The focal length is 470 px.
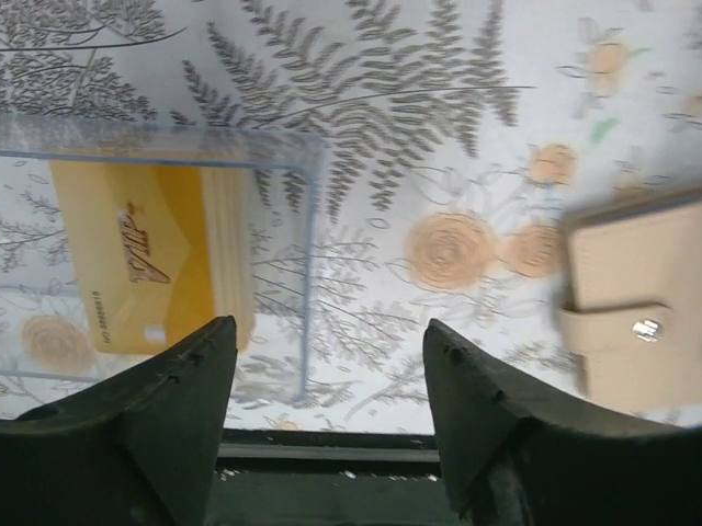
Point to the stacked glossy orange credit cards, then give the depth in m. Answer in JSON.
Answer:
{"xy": [154, 258], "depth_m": 0.176}

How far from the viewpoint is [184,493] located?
9.8 centimetres

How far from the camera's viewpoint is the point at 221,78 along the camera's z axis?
191 mm

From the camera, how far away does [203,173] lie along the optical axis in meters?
0.16

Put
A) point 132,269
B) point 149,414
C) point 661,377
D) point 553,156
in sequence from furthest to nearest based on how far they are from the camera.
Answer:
point 661,377 > point 553,156 > point 132,269 > point 149,414

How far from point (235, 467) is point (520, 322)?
0.626 feet

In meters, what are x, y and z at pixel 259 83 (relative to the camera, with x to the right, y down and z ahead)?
(-0.038, -0.073, 0.192)

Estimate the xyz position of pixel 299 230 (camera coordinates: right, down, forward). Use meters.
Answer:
(-0.024, -0.015, 0.218)

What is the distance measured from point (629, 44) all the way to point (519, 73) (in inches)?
1.61

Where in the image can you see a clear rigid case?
[310, 219]

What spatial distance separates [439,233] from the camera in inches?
8.57

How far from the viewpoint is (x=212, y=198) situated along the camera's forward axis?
16.7 centimetres

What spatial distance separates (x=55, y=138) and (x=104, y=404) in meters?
0.17

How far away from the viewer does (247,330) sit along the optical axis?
22.3 cm

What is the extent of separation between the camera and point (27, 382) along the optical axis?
264 mm

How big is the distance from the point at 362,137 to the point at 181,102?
78 millimetres

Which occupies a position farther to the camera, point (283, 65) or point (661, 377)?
point (661, 377)

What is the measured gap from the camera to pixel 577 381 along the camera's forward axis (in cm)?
25.1

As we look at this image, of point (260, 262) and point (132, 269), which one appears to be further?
point (260, 262)
